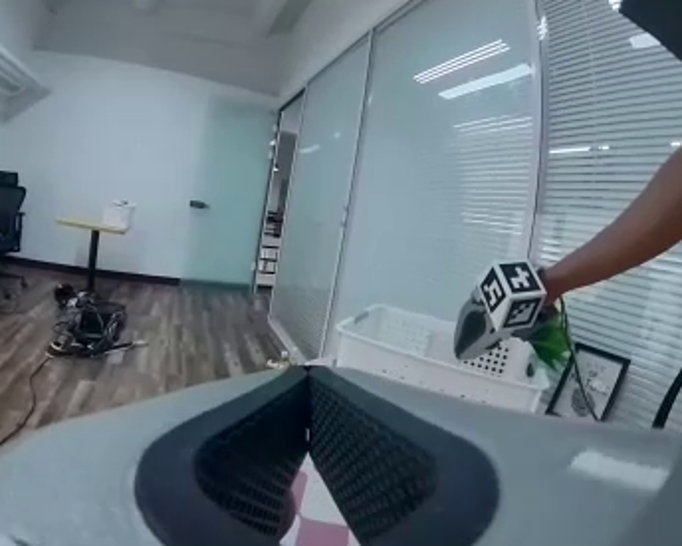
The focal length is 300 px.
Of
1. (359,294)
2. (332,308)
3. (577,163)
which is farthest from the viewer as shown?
(332,308)

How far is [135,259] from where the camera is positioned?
117.15 inches

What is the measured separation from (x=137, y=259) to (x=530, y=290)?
365.5 cm

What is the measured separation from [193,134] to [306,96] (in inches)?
56.33

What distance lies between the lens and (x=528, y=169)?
2.730ft

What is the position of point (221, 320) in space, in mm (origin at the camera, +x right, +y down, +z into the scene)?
(-1105, 467, 2681)

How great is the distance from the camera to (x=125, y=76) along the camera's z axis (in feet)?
7.859

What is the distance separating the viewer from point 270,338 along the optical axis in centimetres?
256.2

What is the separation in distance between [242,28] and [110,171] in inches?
94.80

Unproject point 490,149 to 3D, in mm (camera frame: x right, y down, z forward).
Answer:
(541, -418, 958)

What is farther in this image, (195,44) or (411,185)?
(195,44)

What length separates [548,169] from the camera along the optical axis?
786 mm

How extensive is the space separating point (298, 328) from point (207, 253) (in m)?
1.744

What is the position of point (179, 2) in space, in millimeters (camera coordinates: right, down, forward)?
(-1886, -3155, 2360)

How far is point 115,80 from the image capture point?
2354 millimetres

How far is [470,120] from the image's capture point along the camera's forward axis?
1023mm

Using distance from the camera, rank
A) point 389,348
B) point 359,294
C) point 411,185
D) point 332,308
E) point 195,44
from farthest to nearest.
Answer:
point 195,44, point 332,308, point 359,294, point 411,185, point 389,348

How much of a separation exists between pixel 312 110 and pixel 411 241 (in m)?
1.763

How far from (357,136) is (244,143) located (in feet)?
6.933

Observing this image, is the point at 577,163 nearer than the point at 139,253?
Yes

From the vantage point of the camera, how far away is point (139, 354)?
1802 mm

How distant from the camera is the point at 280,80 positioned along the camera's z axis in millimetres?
3248

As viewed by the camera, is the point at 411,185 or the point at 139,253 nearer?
the point at 411,185
